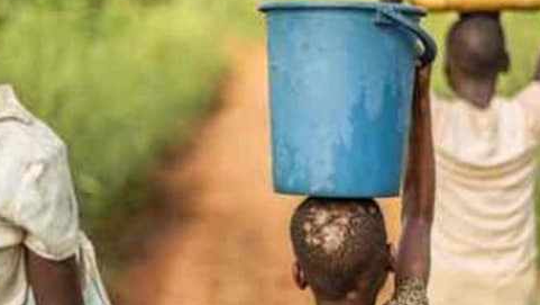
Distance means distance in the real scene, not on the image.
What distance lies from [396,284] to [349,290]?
21 centimetres

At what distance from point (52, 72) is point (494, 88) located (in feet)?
16.1

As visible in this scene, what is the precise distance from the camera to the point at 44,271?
2280 mm

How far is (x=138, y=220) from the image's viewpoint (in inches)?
336

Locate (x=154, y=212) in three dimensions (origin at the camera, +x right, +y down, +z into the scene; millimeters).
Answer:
(-643, 330, 8905)

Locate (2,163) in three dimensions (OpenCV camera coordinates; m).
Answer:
(-0.38, 0.02, 2.27)

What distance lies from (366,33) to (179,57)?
11.2 meters

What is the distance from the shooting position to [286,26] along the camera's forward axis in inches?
103

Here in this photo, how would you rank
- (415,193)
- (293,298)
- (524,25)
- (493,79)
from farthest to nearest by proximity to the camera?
(524,25), (293,298), (493,79), (415,193)

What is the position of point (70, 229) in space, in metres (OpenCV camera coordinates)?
(-0.28, 0.11, 2.28)

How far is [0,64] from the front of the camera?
7.68m

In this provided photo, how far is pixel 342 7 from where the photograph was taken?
253cm

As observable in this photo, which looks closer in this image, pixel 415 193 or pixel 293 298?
pixel 415 193

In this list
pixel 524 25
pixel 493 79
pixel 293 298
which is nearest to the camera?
pixel 493 79

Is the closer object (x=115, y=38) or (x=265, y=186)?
(x=265, y=186)

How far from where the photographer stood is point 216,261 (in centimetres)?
794

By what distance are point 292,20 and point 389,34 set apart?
6.3 inches

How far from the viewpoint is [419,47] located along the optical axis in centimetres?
269

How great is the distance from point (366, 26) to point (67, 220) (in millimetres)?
609

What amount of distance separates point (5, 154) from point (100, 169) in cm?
584

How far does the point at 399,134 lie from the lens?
2646mm

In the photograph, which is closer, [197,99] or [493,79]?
[493,79]

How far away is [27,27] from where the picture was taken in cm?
960
